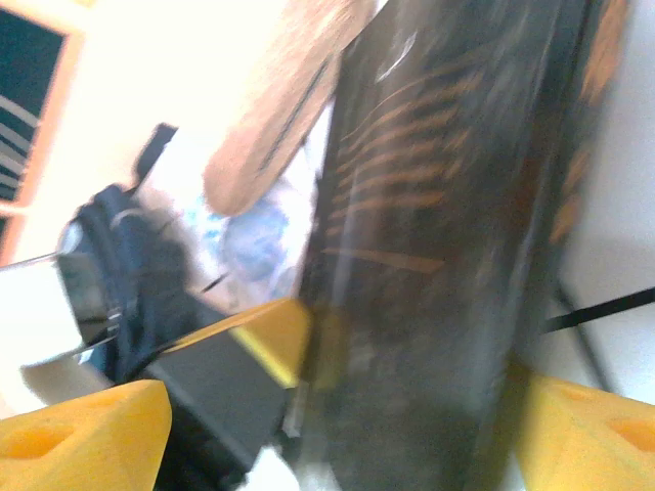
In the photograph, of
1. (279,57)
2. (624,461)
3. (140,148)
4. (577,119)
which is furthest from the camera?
(140,148)

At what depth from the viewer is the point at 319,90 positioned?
0.220 meters

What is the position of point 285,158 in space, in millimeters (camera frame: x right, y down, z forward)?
(-25, -55, 241)

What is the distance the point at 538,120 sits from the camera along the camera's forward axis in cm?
10.1

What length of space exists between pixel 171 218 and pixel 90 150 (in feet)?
0.600

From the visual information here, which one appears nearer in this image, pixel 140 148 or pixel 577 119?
pixel 577 119

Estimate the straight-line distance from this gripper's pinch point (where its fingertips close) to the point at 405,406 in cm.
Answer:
4.2

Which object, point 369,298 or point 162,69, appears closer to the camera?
point 369,298

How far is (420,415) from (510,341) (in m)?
0.037

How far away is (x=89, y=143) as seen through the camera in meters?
0.475

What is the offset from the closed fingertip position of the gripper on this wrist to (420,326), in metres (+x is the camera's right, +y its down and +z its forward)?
(0.027, -0.010, 0.033)

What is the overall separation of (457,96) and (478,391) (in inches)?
3.40

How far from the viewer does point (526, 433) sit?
83 millimetres

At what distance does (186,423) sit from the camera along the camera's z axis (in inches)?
6.06

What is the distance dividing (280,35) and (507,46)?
143 millimetres

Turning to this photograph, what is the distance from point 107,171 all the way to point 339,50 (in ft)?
1.404

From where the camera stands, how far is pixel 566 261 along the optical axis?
126 millimetres

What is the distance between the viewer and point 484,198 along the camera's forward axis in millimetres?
112

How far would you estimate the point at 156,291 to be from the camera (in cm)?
30.6

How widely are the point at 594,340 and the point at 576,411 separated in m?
0.058

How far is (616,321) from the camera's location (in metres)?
0.114

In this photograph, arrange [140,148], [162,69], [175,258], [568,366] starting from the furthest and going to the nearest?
[140,148] → [162,69] → [175,258] → [568,366]

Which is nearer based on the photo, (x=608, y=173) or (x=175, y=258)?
(x=608, y=173)

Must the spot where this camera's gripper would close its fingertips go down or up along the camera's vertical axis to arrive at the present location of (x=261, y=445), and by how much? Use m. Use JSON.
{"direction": "down", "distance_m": 0.042}

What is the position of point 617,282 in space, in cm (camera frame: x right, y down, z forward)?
(8.4, 1.0, 11.6)

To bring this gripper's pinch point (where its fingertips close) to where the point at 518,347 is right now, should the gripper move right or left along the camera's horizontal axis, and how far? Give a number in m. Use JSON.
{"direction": "right", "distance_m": 0.046}

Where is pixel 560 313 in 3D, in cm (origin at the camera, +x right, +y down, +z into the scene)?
(7.3, 2.0, 12.5)
